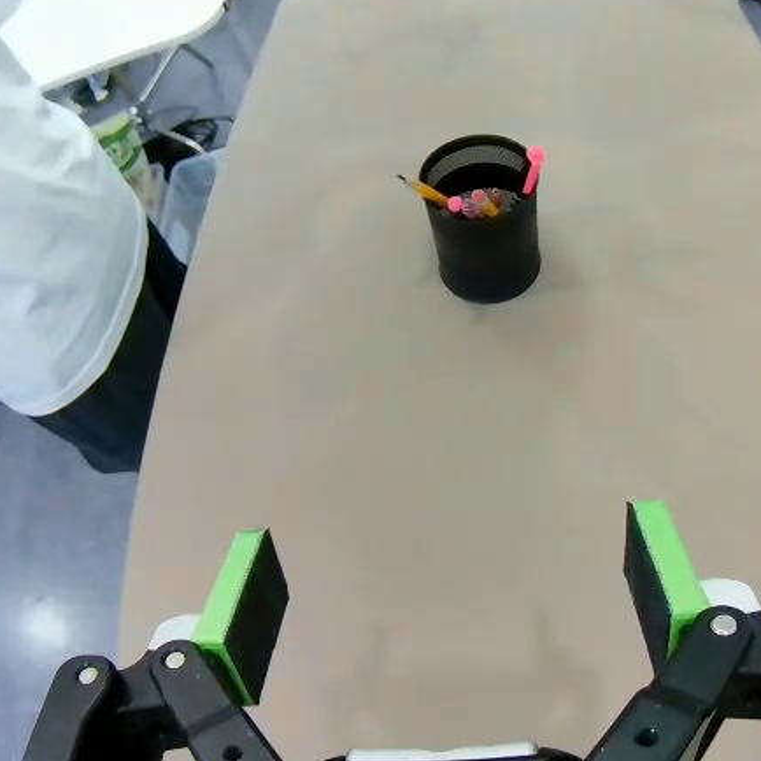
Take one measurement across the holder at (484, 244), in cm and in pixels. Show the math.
True span ≈ 12.5 cm
Opposite edges: (469, 138), (503, 301)
Apparent span = √((503 − 469)² + (301 − 138)²) = 167 px
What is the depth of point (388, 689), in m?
0.365
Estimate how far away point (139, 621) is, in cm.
40.4
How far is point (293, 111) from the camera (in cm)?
64.6
